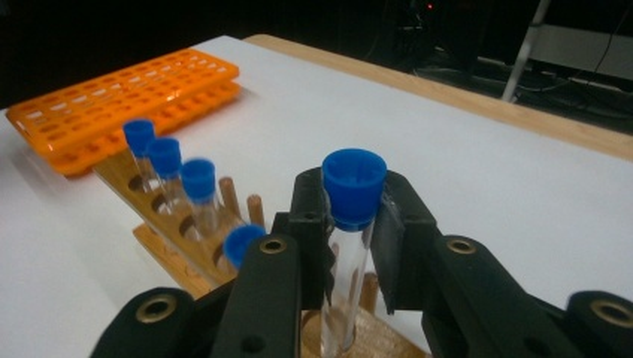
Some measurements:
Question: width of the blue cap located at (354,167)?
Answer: 1.4 cm.

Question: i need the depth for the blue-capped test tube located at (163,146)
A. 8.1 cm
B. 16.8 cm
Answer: B

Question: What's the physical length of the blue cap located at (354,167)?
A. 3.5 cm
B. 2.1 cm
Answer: B

